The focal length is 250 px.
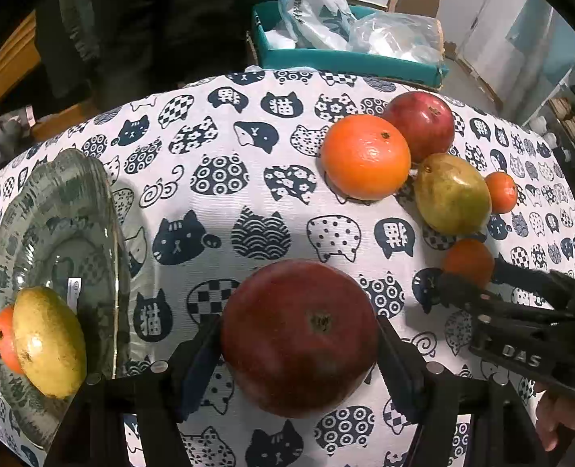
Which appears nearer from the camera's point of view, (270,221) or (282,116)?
(270,221)

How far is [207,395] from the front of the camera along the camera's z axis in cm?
11.1

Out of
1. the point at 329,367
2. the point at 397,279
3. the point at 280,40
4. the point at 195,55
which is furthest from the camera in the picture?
the point at 195,55

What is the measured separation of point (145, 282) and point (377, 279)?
0.16m

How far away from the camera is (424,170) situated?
0.15 metres

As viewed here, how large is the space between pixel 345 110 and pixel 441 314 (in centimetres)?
19.8

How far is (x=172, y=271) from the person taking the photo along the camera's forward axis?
5.44 inches

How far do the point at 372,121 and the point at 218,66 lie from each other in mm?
595

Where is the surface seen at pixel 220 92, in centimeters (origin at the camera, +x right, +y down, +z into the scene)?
(-6.1, -12.7, 19.1)

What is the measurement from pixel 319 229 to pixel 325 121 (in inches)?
4.17

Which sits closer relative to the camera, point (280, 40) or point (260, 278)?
point (260, 278)

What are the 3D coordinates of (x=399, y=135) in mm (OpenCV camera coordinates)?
(77, -70, 151)

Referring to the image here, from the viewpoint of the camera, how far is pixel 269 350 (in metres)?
0.07

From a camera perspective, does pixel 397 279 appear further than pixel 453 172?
Yes

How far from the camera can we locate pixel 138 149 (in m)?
0.18

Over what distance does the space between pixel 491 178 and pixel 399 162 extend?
0.468 ft

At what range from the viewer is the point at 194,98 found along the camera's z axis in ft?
0.62

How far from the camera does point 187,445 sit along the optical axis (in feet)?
0.31

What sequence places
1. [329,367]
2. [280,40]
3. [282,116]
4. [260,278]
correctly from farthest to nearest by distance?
1. [280,40]
2. [282,116]
3. [260,278]
4. [329,367]

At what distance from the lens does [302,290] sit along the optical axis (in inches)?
3.44

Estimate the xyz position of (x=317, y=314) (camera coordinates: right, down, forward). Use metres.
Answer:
(0.010, 0.028, 0.081)

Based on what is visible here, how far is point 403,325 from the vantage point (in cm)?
15.2

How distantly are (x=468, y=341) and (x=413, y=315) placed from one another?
0.06 metres
